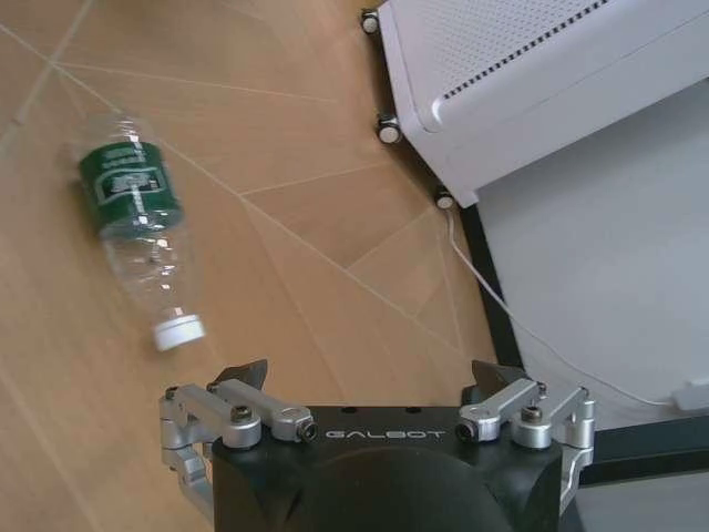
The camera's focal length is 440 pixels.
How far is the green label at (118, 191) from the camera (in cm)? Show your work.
Actual span ~ 5.6 cm
Edges: (91, 202), (167, 174)
Span in pixels = sqrt((167 - 91)**2 + (202 - 174)**2) = 81 px
Depth = focal length * actual span / span in pixels = 440 * 5.6 / 81 = 30.4 cm
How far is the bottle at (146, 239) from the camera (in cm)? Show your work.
Actual span ~ 18.0 cm
Edges: (102, 115), (184, 342)
Span in pixels = sqrt((184 - 102)**2 + (342 - 115)**2) = 241 px
Depth = focal length * actual span / span in pixels = 440 * 18.0 / 241 = 32.9 cm
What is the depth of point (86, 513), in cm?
25.9
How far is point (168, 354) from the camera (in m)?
0.344
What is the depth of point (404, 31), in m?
1.102
